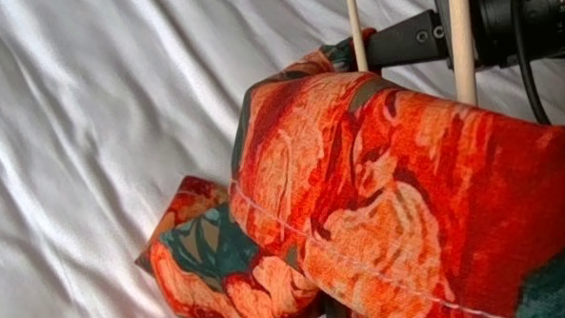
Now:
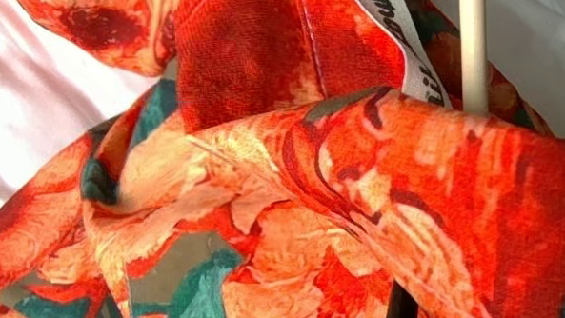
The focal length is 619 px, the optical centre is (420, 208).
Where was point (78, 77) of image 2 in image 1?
out of view
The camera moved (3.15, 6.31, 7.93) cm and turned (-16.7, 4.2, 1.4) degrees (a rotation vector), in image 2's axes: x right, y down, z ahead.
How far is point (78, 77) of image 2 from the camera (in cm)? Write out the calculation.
In image 1: out of view, so can't triangulate
Estimated depth ≈ 34.6 cm
